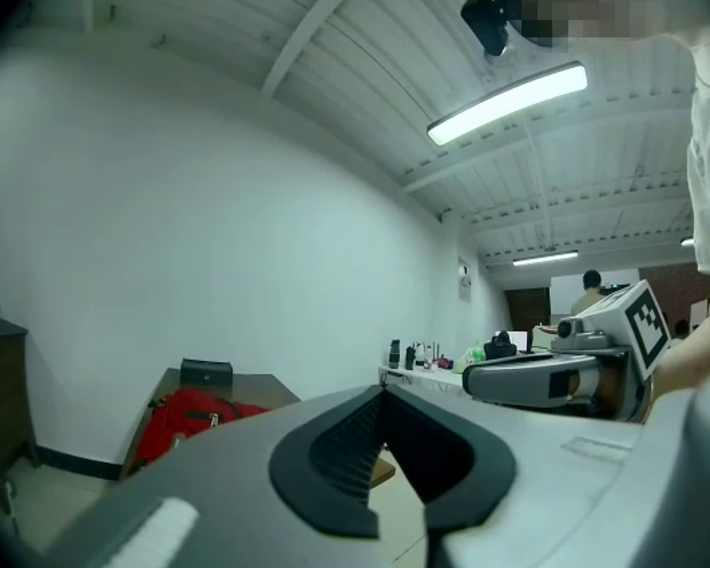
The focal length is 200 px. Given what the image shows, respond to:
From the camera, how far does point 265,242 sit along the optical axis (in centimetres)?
119.3

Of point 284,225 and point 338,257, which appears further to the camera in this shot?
point 338,257

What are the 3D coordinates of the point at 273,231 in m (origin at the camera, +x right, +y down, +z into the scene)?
(-0.518, -0.330, 1.231)

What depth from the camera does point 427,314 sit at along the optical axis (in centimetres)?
230.2

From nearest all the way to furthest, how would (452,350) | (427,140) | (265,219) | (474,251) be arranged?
1. (265,219)
2. (427,140)
3. (452,350)
4. (474,251)

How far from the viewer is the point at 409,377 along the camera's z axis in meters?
1.572

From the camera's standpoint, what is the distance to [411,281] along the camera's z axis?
7.016 feet

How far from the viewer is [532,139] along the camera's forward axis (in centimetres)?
109.9

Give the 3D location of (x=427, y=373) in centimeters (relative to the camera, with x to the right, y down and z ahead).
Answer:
(56.0, 70.9, 143.8)

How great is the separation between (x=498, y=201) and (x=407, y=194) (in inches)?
55.14

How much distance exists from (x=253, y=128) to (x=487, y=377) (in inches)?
68.43

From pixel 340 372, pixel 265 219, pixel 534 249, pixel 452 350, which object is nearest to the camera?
pixel 265 219

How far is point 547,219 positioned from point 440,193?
62.87 inches

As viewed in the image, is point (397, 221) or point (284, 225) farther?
point (397, 221)

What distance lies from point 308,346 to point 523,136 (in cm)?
241.8

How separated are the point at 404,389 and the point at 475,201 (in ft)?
10.412

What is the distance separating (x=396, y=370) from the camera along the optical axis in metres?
1.578

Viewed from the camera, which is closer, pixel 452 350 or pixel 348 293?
pixel 348 293

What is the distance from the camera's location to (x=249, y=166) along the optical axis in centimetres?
113.7

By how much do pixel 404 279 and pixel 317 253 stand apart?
1.022 m

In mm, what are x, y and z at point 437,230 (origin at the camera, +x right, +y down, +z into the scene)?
(1194, -791, 2737)

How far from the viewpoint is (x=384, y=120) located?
153.4 centimetres

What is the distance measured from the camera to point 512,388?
0.110 metres
